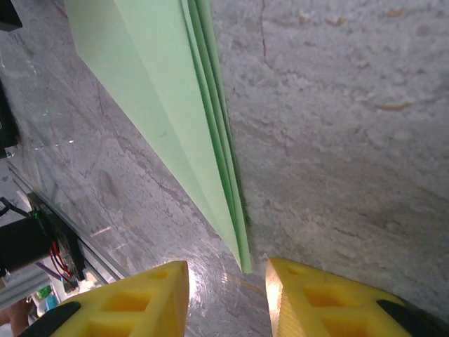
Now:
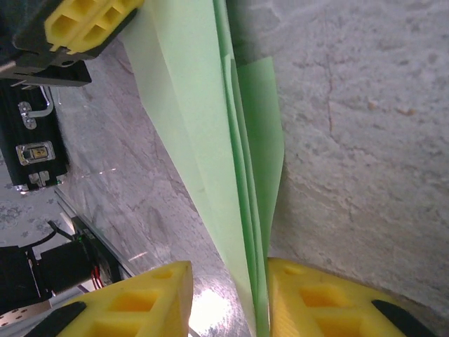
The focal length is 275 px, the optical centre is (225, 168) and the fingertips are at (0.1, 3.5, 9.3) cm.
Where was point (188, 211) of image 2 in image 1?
[136, 169]
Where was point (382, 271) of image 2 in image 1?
[316, 205]
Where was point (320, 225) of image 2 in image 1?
[258, 164]
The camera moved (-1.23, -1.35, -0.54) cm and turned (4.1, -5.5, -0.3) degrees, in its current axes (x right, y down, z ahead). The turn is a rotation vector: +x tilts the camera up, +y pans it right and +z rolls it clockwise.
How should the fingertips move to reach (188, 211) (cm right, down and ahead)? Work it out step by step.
Match in image 1: (136, 169)
Lens distortion: small
Corrected for the turn = (136, 169) rotated by (-4.1, 5.5, 0.3) degrees = (164, 188)
Disparity in x = 164 - 188 = -24 px
Pixels from centre = 164 - 225 = -61 px
Depth = (focal length · move right - pixels from centre · move ahead) / disparity = (275 · (-1.23) - (-61) · (-0.54)) / (-24) = (-338.25 - 32.94) / (-24) = -371.19 / (-24) = 15.5 cm
Right of the camera = (x - centre x) · depth / focal length = (188 - 225) · 15.5 / 275 = -2.1 cm
Down from the camera = (y - centre y) · depth / focal length = (211 - 168) · 15.5 / 275 = 2.4 cm
Offset = (right, down, depth) - fingertips = (-2.1, 2.4, 15.5) - (0.1, 3.5, 9.3) = (-2.2, -1.1, 6.2) cm
Is that point where the fingertips would close? no
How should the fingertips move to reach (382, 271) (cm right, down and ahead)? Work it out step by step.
Match in image 1: (316, 205)
Lens distortion: small
Corrected for the turn = (316, 205) rotated by (-4.1, 5.5, 0.3) degrees = (347, 228)
Disparity in y = 228 - 271 = -43 px
Pixels from centre = 228 - 168 = 60 px
Depth = (focal length · move down - pixels from centre · move ahead) / disparity = (275 · (-1.35) - 60 · (-0.54)) / (-43) = (-371.25 - (-32.4)) / (-43) = -338.85 / (-43) = 7.9 cm
Right of the camera = (x - centre x) · depth / focal length = (382 - 225) · 7.9 / 275 = 4.5 cm
Down from the camera = (y - centre y) · depth / focal length = (271 - 168) · 7.9 / 275 = 3.0 cm
Offset = (right, down, depth) - fingertips = (4.5, 3.0, 7.9) - (0.1, 3.5, 9.3) = (4.4, -0.5, -1.4) cm
Is that point where the fingertips would close? maybe
